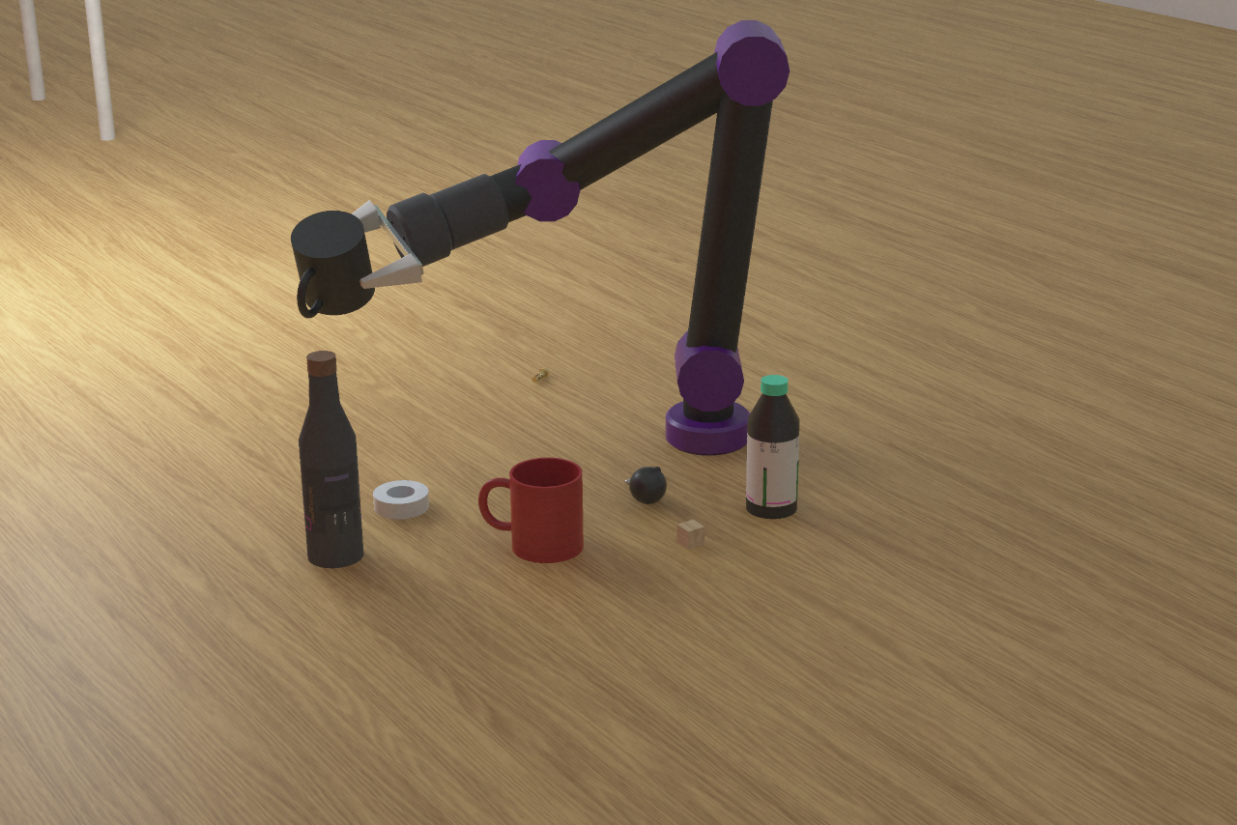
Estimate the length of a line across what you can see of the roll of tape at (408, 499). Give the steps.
Real size ≈ 6.2 cm
Endpoints: (373, 499), (428, 499)
Size in pixels = 428 - 373 = 55 px
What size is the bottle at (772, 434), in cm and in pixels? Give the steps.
Real size ≈ 16.3 cm
Endpoints: (771, 518), (774, 375)
Size in pixels = √((774 - 771)² + (518 - 375)²) = 143 px
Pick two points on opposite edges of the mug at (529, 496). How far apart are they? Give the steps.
Real size ≈ 11.4 cm
Endpoints: (529, 459), (531, 562)
Size in pixels = √((531 - 529)² + (562 - 459)²) = 103 px
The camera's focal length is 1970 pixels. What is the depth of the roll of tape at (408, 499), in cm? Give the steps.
Depth = focal length × real size / size in pixels = 1970 × 6.2 / 55 = 222.1 cm
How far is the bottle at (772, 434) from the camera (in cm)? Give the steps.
Depth = focal length × real size / size in pixels = 1970 × 16.3 / 143 = 224.6 cm
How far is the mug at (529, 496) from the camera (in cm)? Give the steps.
Depth = focal length × real size / size in pixels = 1970 × 11.4 / 103 = 218.0 cm
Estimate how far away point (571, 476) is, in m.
2.133
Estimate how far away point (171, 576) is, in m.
2.085
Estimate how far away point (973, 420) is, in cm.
244.6
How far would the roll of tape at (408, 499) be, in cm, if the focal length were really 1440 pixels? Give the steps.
Depth = focal length × real size / size in pixels = 1440 × 6.2 / 55 = 162.3 cm
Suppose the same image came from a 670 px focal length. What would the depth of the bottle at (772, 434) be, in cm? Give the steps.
Depth = focal length × real size / size in pixels = 670 × 16.3 / 143 = 76.4 cm
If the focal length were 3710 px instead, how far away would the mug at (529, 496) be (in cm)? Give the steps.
Depth = focal length × real size / size in pixels = 3710 × 11.4 / 103 = 410.6 cm
